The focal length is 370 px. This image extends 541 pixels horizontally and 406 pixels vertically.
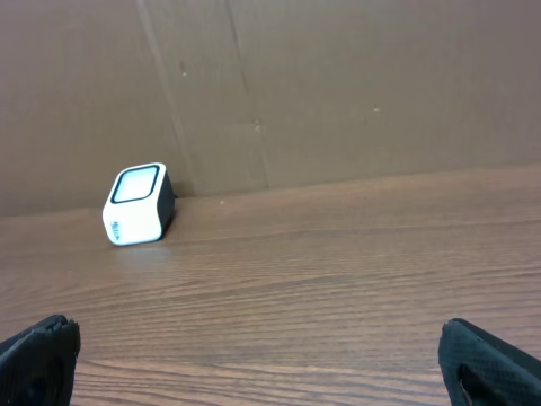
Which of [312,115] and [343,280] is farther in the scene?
[312,115]

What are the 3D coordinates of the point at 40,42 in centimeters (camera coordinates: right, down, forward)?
(-40.5, -28.2, 63.0)

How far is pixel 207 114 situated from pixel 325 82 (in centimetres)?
20.5

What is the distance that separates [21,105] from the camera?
70.2 cm

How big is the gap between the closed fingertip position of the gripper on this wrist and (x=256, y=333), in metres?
0.275

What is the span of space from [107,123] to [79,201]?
0.693 ft

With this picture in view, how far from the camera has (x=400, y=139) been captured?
1.912 feet

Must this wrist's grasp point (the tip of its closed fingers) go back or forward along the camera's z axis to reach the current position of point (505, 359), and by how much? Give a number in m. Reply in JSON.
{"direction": "back", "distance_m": 0.023}

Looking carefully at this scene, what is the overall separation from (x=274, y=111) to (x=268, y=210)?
0.537 feet

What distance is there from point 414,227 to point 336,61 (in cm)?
27.0

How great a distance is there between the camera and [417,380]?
0.278m

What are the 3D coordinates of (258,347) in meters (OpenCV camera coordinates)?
(-0.011, 0.133, 0.336)

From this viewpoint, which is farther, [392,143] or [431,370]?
[392,143]

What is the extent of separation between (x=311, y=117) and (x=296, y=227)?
0.190 m

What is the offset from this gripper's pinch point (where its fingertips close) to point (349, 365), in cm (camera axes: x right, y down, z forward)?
(6.6, 9.9, 20.5)

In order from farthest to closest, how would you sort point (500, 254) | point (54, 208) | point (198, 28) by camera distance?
point (54, 208) > point (198, 28) > point (500, 254)

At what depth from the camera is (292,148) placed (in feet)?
2.053

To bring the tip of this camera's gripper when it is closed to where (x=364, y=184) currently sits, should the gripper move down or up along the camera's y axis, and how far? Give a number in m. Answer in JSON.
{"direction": "up", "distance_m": 0.065}

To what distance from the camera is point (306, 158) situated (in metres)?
0.630

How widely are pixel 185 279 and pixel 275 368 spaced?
18.8 centimetres

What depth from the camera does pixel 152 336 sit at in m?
0.376

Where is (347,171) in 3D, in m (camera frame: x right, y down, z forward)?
(0.131, -0.053, 0.626)

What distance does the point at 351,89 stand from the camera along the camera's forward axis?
22.15 inches

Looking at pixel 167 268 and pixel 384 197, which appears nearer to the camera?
pixel 167 268

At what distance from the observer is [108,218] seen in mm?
555

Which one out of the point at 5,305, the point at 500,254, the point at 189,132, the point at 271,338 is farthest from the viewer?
the point at 189,132

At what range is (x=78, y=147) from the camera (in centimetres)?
71.9
